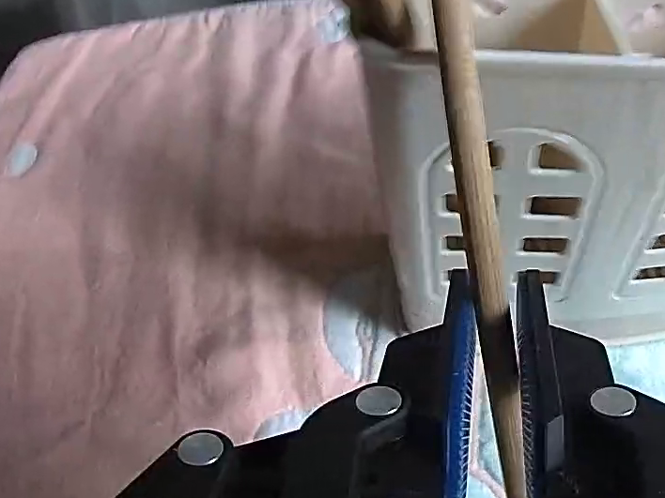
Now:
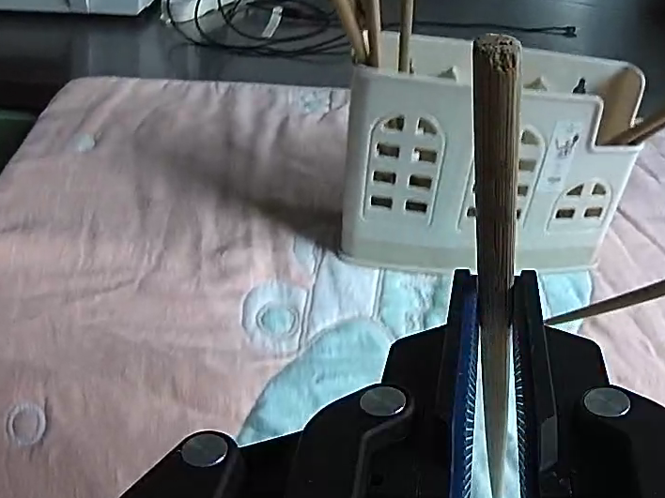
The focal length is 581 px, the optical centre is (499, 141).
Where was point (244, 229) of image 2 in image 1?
[240, 300]
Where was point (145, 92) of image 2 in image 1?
[109, 49]
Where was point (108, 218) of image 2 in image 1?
[45, 304]
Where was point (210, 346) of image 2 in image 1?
out of view
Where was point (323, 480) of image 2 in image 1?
on the gripper
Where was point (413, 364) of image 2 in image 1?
on the gripper
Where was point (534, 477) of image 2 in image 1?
on the gripper
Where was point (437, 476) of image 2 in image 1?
on the gripper
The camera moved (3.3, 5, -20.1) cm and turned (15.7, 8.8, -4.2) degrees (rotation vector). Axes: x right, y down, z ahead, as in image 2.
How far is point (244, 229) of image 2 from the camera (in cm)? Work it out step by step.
Same point in image 1: (240, 300)
Lens distortion: too large to triangulate
Estimated depth ≈ 37.8 cm
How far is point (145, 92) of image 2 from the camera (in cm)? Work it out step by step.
Same point in image 1: (109, 49)
Lens distortion: too large to triangulate
Estimated depth ≈ 49.1 cm
